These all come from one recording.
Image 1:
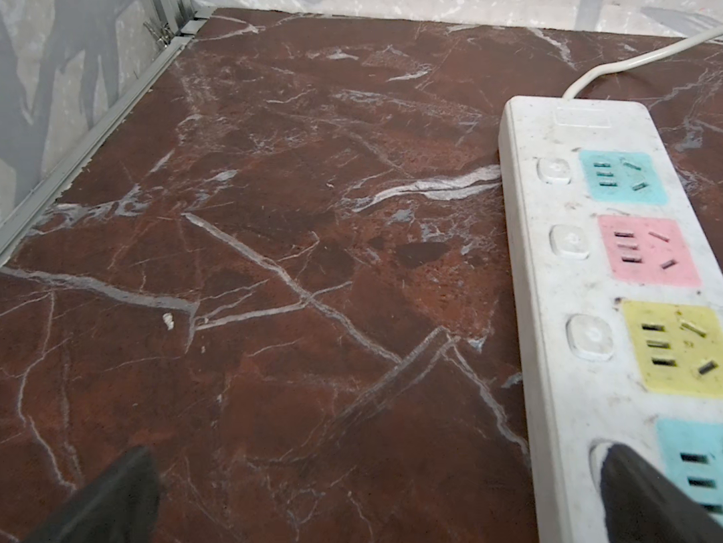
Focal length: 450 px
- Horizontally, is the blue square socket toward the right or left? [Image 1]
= right
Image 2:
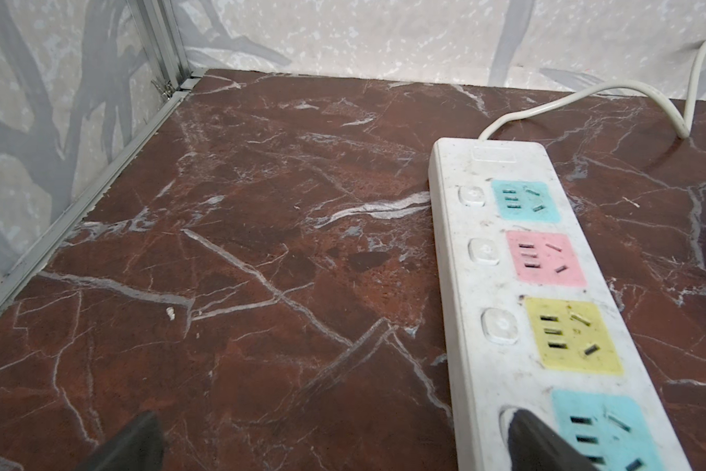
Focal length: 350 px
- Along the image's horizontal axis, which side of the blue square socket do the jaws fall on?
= left
